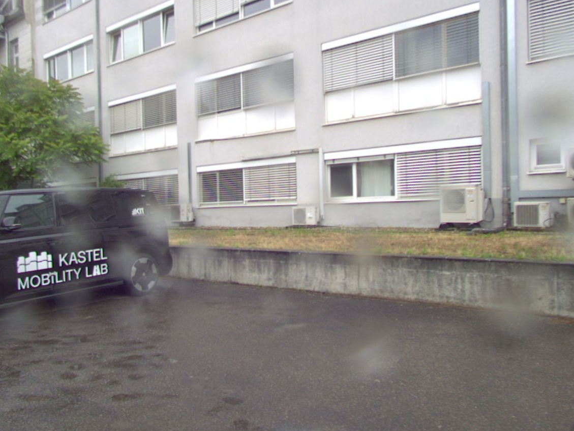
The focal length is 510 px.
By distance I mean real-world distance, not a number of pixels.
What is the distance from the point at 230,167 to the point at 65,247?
9823 mm

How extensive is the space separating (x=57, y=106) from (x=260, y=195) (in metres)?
9.24

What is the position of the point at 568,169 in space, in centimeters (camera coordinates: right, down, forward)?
(595, -96, 1145)

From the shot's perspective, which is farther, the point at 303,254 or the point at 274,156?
the point at 274,156

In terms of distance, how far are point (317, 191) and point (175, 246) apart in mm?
5493

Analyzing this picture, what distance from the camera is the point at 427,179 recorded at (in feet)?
43.1

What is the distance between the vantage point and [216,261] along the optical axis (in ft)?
32.4

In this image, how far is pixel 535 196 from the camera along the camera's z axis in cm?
1168

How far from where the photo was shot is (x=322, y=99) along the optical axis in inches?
580

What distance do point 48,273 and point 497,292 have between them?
245 inches

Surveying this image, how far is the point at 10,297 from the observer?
680 centimetres

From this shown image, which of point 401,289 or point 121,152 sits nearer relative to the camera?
point 401,289

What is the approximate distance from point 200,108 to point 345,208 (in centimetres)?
678

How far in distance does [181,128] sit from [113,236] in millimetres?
10631

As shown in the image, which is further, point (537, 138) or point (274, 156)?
point (274, 156)

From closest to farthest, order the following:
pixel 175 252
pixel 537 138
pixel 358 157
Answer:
pixel 175 252 → pixel 537 138 → pixel 358 157

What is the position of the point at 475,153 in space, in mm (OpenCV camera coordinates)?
(4388, -1424, 12451)

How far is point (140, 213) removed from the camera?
871 cm

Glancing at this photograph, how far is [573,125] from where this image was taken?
1128cm

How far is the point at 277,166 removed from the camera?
15806 mm

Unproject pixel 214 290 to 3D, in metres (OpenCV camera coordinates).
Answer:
(-1.35, 1.33, 9.24)

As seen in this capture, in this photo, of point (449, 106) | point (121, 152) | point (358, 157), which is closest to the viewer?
point (449, 106)

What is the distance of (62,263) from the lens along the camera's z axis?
7.37 meters
